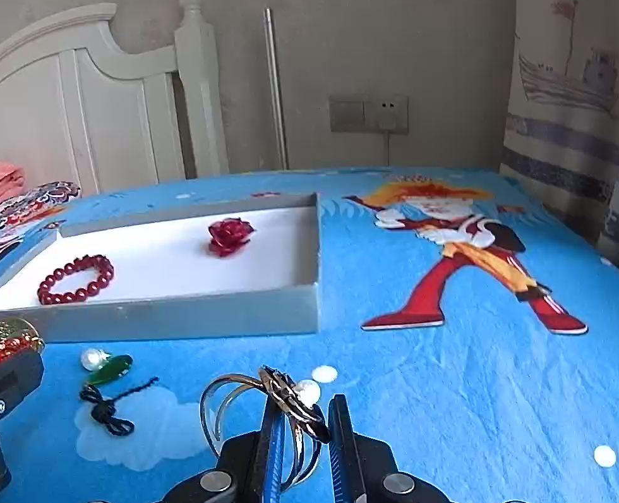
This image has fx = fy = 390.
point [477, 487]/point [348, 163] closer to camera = point [477, 487]
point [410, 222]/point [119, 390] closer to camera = point [119, 390]
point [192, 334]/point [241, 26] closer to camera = point [192, 334]
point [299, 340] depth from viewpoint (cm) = 22.2
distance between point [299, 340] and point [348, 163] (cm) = 74.3
